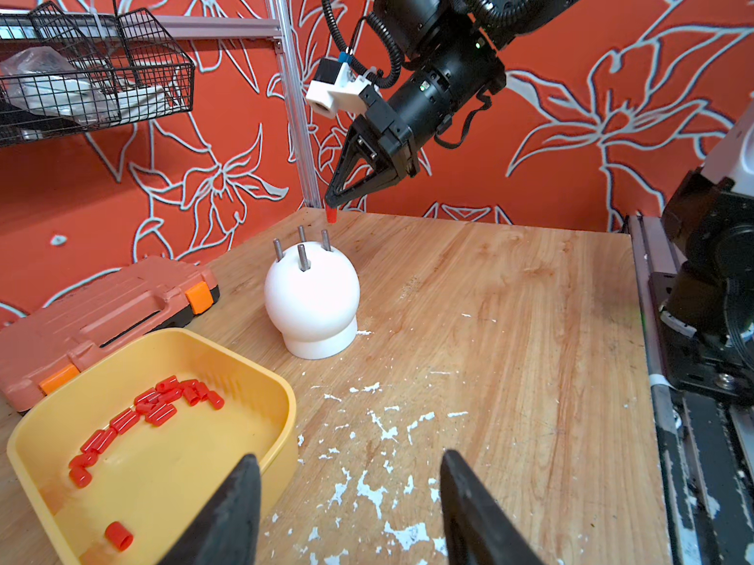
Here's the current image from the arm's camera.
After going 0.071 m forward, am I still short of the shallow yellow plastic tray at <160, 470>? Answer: yes
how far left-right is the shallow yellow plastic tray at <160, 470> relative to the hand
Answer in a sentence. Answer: Taken left-right from the claw, the shallow yellow plastic tray at <160, 470> is located 0.173 m to the left.
